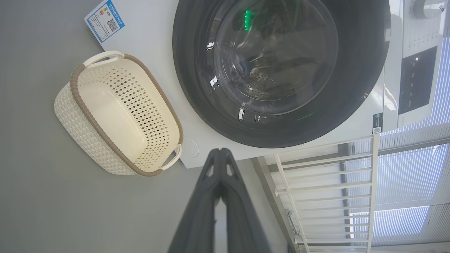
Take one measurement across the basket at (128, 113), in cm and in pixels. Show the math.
True size ≈ 22.8 cm
Edge pixels: (81, 148), (161, 89)
Size in the image = sqrt((161 - 81)^2 + (148 - 89)^2) = 99 px
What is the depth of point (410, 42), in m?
0.34
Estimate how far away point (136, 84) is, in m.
0.46
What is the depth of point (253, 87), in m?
0.47
